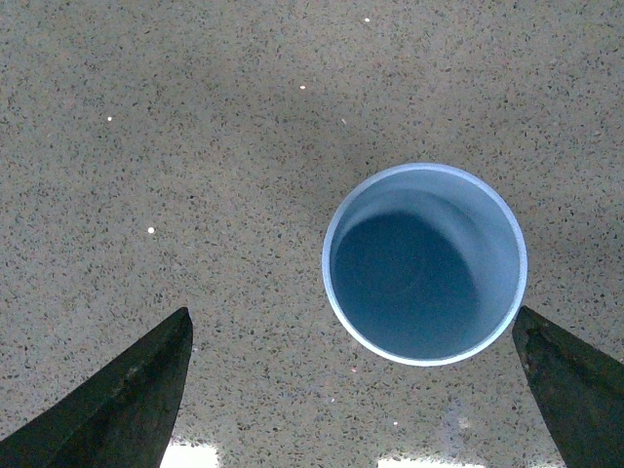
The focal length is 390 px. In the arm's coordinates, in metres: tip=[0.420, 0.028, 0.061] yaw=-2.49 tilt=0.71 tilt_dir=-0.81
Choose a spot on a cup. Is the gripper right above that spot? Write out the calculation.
Cup: pixel (425, 260)
Spot straight below the gripper: (343, 318)
Offset right in the picture ~ 0.052 m
Offset up in the picture ~ 0.035 m
Picture right, in the arm's axes = (cos(yaw), sin(yaw)) = (cos(-2.49), sin(-2.49)) = (-0.795, -0.606)
Picture up, in the arm's axes = (-sin(yaw), cos(yaw)) = (0.606, -0.795)
Move = offset right * picture right + offset up * picture up = 0.052 * (-0.795, -0.606) + 0.035 * (0.606, -0.795) = (-0.020, -0.059) m
Goal = tip + move = (0.420, 0.028) + (-0.020, -0.059) = (0.400, -0.031) m
Distance to move = sqrt((-0.020)**2 + (-0.059)**2) = 0.062 m
Lined up (within 0.02 m)? 0.062 >= 0.02, so no
